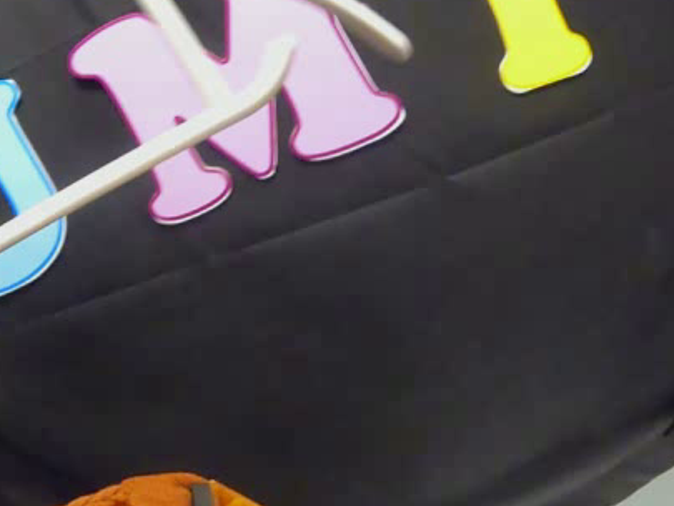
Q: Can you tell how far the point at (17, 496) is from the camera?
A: about 0.78 m
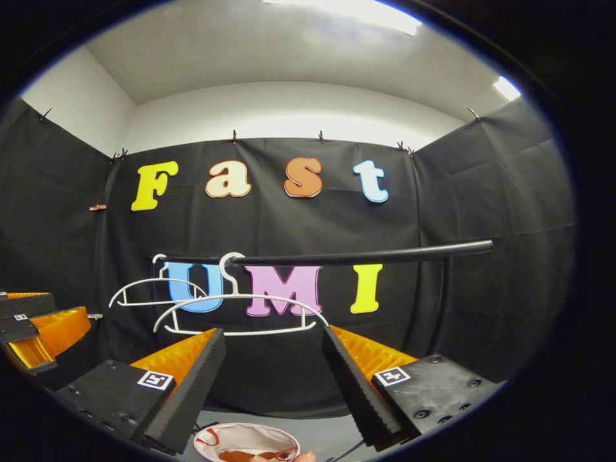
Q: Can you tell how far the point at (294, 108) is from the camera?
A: about 1.46 m
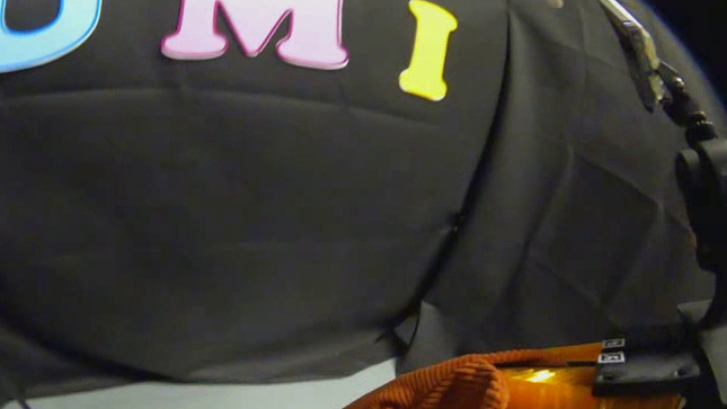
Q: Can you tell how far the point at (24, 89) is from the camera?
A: about 0.36 m
